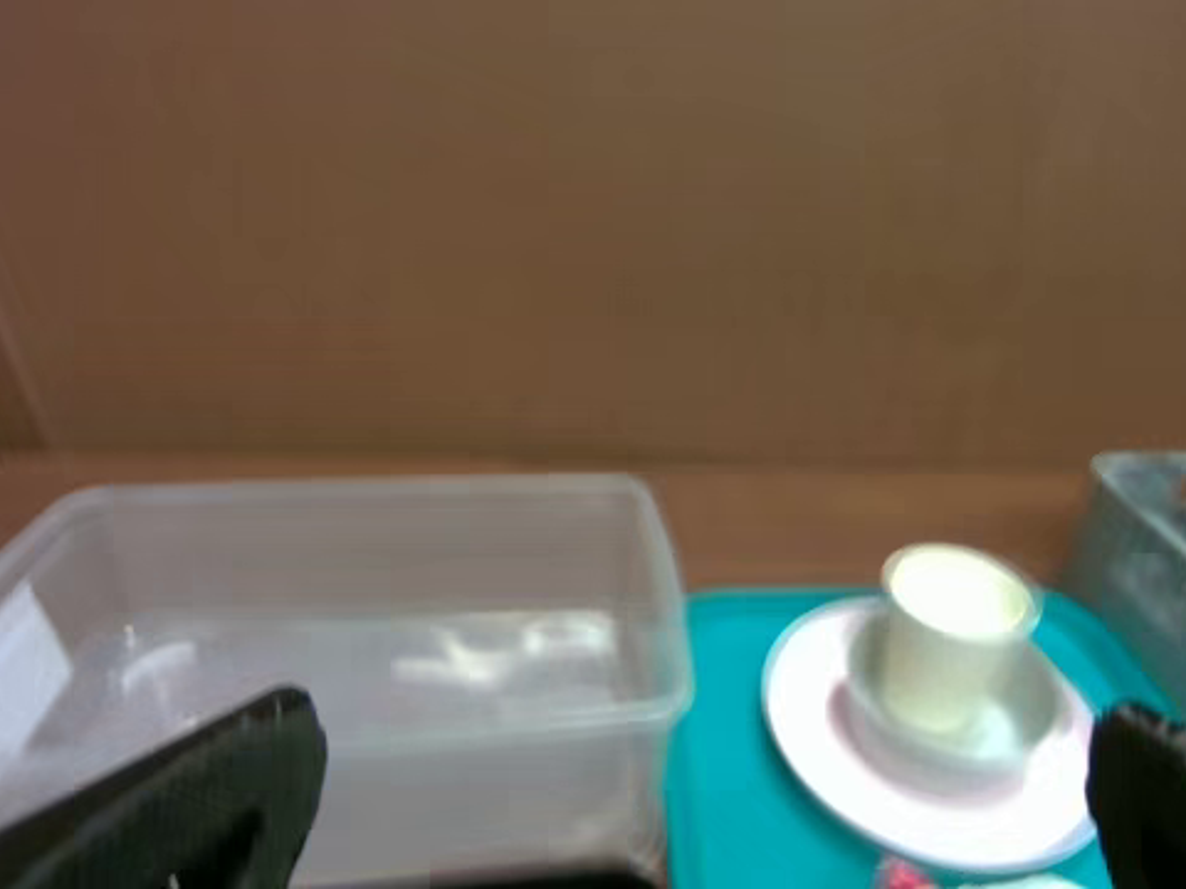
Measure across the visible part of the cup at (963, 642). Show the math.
True size ≈ 7.0 cm
Endpoints: (883, 633), (1023, 649)
Apparent size = √((1023 - 883)² + (649 - 633)²) = 141 px
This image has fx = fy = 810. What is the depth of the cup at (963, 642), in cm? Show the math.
Distance from the camera = focal length × true size / apparent size = 810 × 7.0 / 141 = 40.2 cm
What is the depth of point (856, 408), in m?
0.71
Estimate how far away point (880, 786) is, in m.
0.41
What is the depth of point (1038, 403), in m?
0.73
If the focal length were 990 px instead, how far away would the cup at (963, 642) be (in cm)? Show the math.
Distance from the camera = focal length × true size / apparent size = 990 × 7.0 / 141 = 49.1 cm
